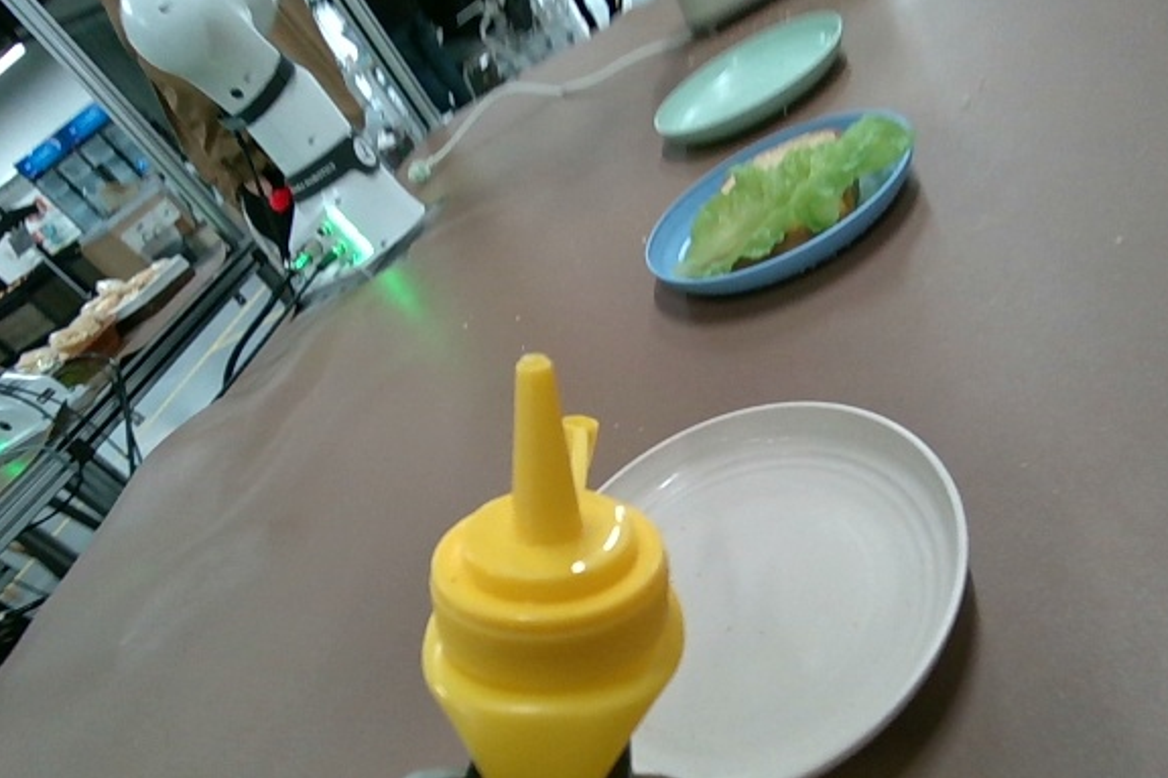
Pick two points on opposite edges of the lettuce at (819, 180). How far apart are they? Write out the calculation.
Actual size ≈ 15.0 cm
Endpoints: (691, 237), (911, 141)
Size in pixels = √((911 − 691)² + (237 − 141)²) = 240 px
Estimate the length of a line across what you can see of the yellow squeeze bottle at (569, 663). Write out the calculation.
Actual size ≈ 3.6 cm
Endpoints: (433, 614), (655, 695)
Size in pixels = √((655 − 433)² + (695 − 614)²) = 236 px
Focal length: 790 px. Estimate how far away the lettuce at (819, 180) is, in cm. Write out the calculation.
Depth = focal length × actual size ÷ size in pixels = 790 × 15.0 ÷ 240 = 49.4 cm
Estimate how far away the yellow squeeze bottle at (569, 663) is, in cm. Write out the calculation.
Depth = focal length × actual size ÷ size in pixels = 790 × 3.6 ÷ 236 = 12.1 cm
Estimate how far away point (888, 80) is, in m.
0.657
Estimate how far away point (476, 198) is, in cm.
106.7
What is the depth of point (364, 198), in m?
1.059
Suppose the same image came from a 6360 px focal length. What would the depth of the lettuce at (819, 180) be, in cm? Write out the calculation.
Depth = focal length × actual size ÷ size in pixels = 6360 × 15.0 ÷ 240 = 397.5 cm
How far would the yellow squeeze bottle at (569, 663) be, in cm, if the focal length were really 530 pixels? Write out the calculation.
Depth = focal length × actual size ÷ size in pixels = 530 × 3.6 ÷ 236 = 8.1 cm
